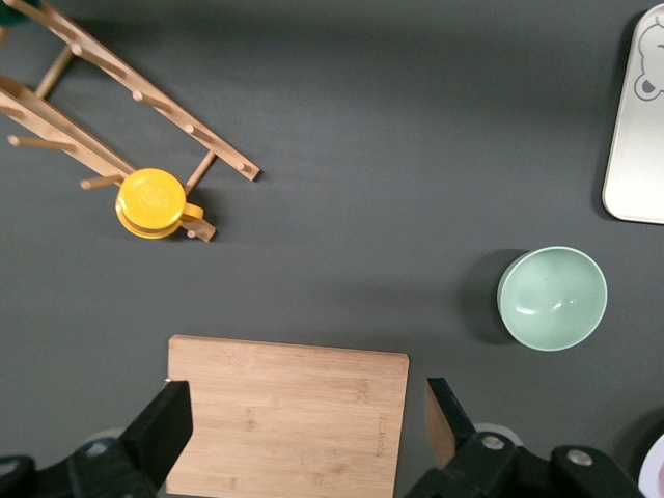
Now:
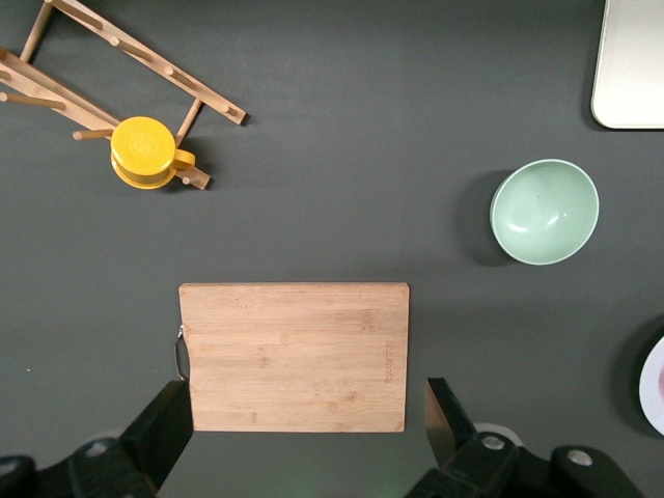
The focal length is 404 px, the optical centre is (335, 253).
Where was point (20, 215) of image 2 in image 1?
[10, 248]
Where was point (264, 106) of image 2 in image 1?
[278, 164]
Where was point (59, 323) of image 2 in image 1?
[36, 365]
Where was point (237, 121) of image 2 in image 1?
[249, 177]
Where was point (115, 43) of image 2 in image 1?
[138, 98]
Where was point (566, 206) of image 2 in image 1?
[574, 293]
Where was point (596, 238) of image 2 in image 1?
[601, 328]
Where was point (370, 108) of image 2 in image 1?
[385, 177]
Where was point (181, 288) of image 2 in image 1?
[171, 340]
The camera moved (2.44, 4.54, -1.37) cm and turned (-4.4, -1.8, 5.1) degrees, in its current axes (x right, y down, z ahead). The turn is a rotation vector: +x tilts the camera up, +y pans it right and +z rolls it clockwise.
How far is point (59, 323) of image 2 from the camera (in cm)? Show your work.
Same point in image 1: (36, 365)
Lens distortion: small
With the camera's turn undone = (36, 365) rotated by (4.4, 1.8, -5.1) degrees = (70, 355)
Parallax in y = 355 - 323 = 32 px
Pixels from centre = 355 - 253 = 102 px
Depth = (focal length * move down - pixels from centre * move ahead) / parallax = (404 * 4.54 - 102 * (-1.37)) / 32 = (1834.16 - (-139.74)) / 32 = 1973.9 / 32 = 61.7 cm
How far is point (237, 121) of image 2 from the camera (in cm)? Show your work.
Same point in image 1: (249, 177)
Lens distortion: small
With the camera's turn undone = (249, 177) rotated by (4.4, 1.8, -5.1) degrees = (253, 153)
Parallax in y = 153 - 121 = 32 px
Pixels from centre = 153 - 253 = -100 px
Depth = (focal length * move down - pixels from centre * move ahead) / parallax = (404 * 4.54 - (-100) * (-1.37)) / 32 = (1834.16 - 137) / 32 = 1697.16 / 32 = 53.0 cm
